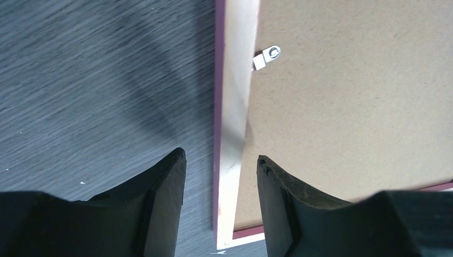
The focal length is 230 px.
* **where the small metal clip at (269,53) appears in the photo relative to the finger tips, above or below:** Above.
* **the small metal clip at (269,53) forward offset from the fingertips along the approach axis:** 3.6 cm.
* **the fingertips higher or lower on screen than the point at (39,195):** Higher.
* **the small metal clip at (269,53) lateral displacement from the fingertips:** Right 2.8 cm.
